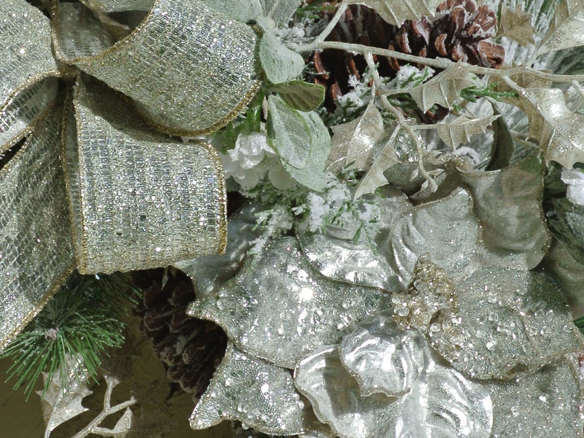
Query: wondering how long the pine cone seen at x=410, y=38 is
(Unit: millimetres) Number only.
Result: 96
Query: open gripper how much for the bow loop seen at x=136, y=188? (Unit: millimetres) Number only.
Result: 75
